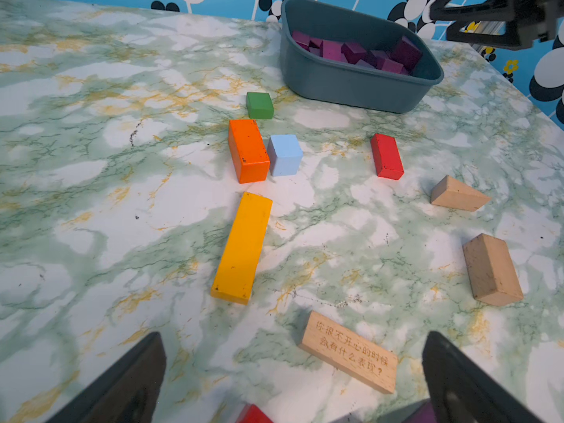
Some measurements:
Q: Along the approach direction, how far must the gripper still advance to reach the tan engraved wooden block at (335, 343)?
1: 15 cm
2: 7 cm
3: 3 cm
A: 2
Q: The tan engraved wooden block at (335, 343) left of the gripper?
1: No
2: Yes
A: 1
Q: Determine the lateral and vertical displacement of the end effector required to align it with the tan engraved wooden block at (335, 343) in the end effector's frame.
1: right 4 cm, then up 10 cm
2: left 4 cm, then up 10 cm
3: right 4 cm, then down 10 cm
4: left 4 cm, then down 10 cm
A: 3
